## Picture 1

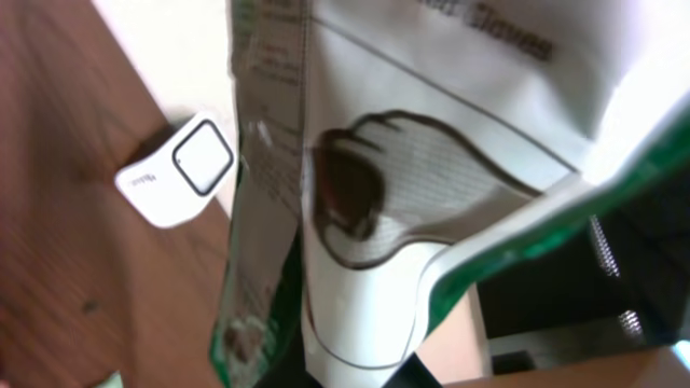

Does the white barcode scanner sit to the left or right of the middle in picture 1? Left.
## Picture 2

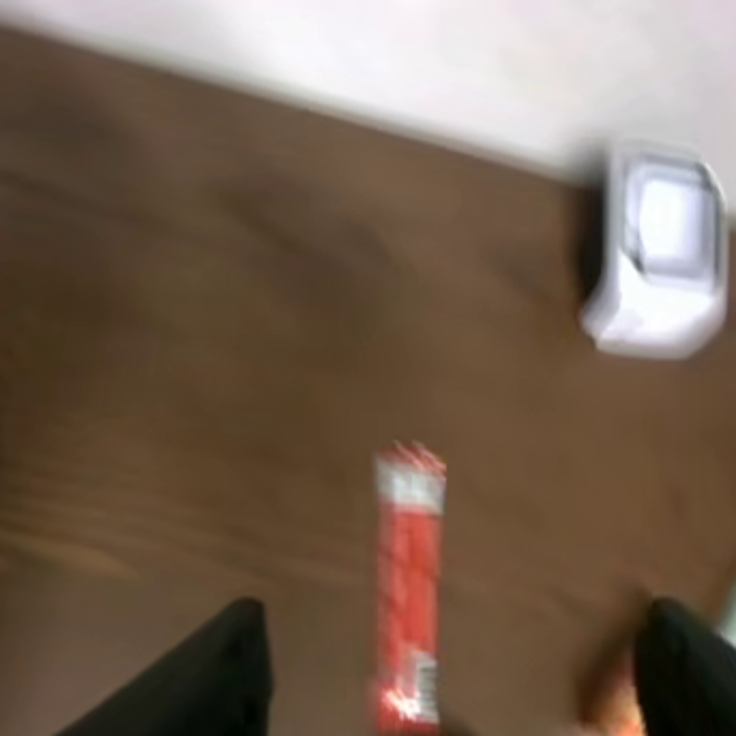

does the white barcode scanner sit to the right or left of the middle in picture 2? Right.
